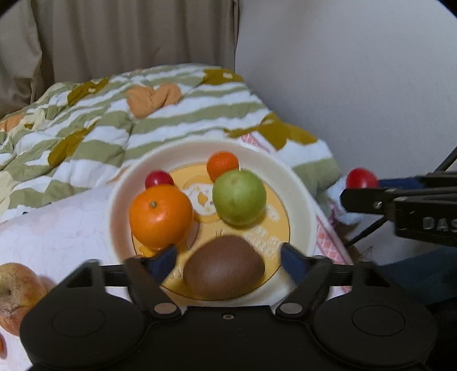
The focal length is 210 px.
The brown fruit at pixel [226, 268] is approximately 55 millimeters in width.
